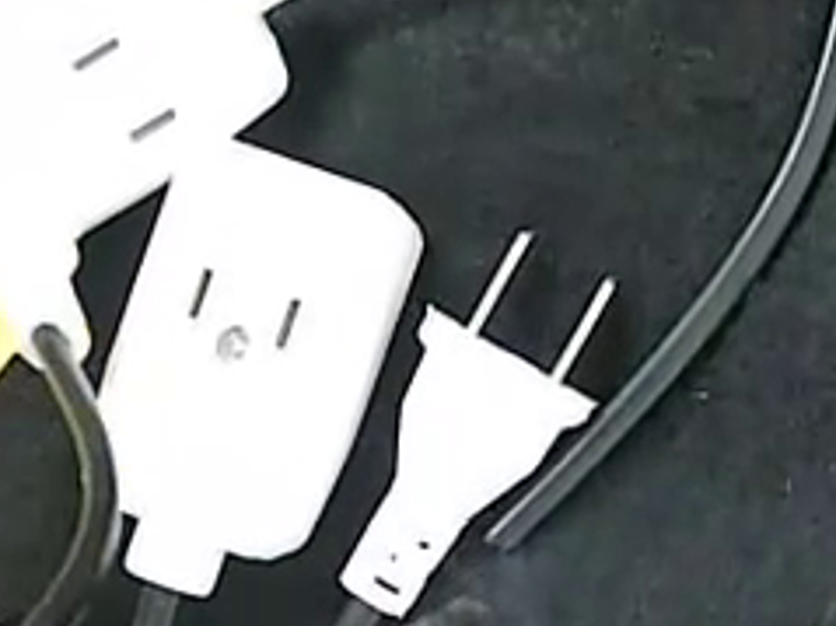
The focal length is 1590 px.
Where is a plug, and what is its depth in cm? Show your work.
Position in the image: (487, 414)
Edge pixels: (416, 377), (524, 477)
Apparent size = √((524 − 416)² + (477 − 377)²) = 147 px
Physical size ≈ 1.9 cm
Distance = focal length × physical size ÷ apparent size = 1590 × 1.9 ÷ 147 = 20.6 cm
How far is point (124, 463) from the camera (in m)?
0.199
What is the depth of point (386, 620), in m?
0.210
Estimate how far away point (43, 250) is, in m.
0.198
